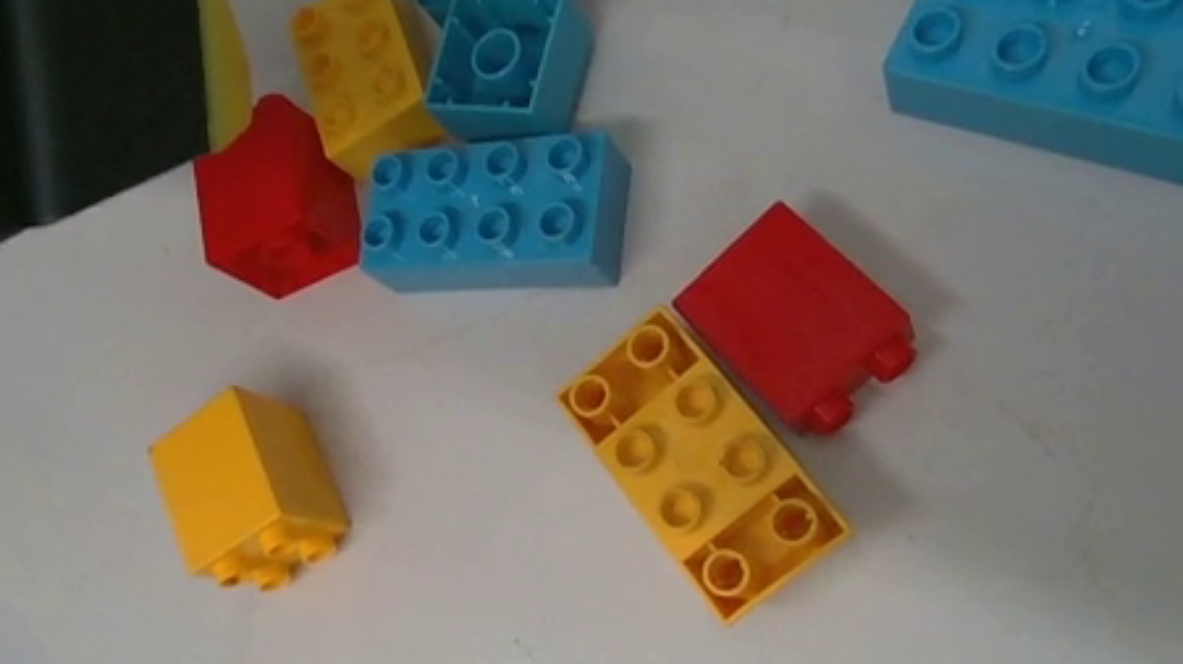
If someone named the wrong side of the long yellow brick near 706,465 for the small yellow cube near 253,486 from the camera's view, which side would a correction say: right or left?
Left.

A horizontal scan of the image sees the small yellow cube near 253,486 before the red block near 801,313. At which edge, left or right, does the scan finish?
Right.

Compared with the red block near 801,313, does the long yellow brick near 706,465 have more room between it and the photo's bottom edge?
No.

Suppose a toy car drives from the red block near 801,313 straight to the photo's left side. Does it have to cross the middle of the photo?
Yes.

